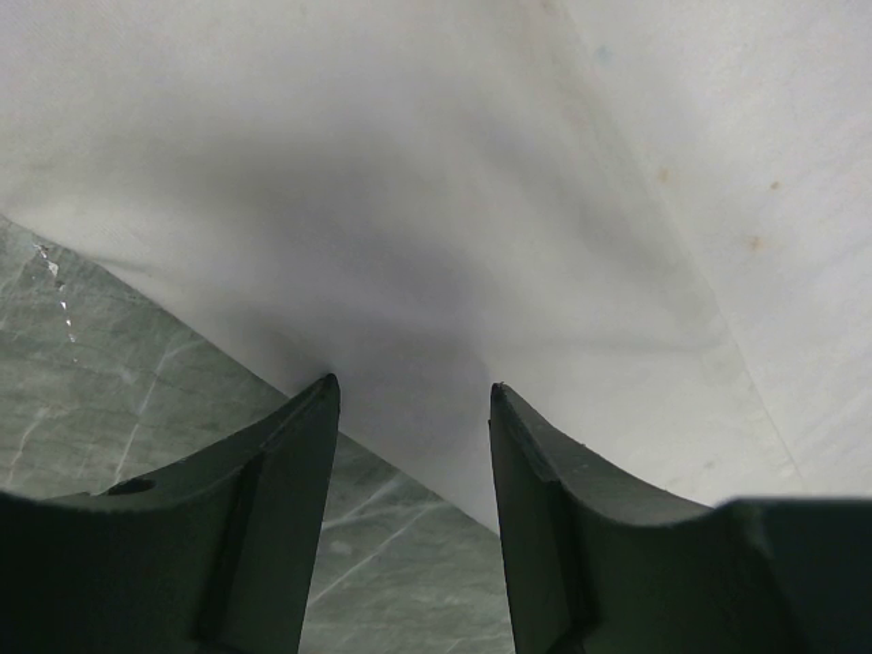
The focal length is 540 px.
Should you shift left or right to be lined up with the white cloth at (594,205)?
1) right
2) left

1) right

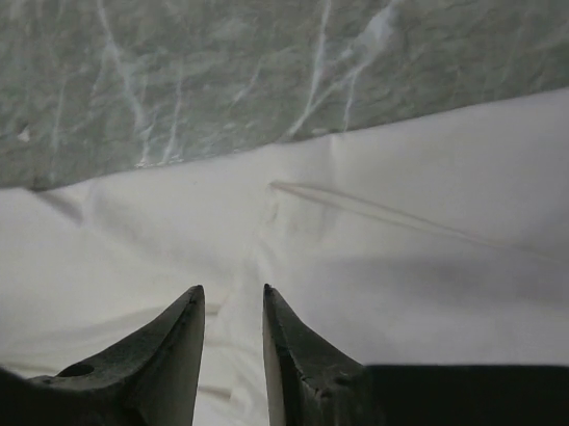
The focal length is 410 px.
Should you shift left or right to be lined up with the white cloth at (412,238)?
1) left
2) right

2) right

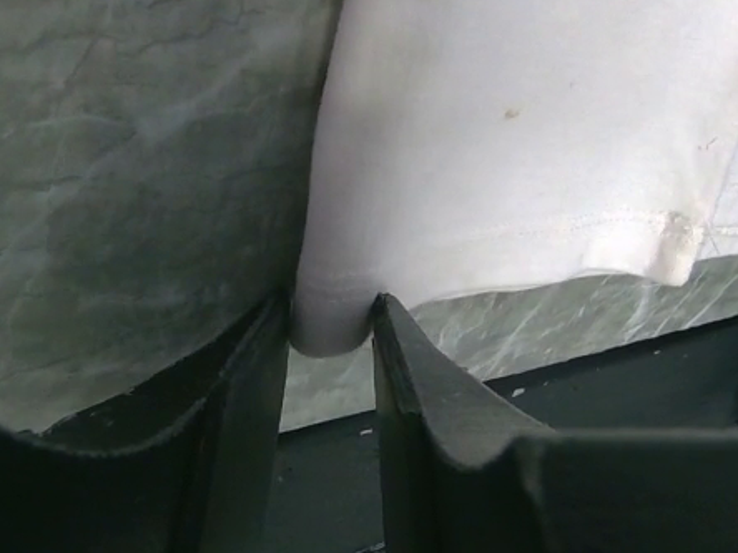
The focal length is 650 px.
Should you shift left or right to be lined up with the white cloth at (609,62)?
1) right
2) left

1) right

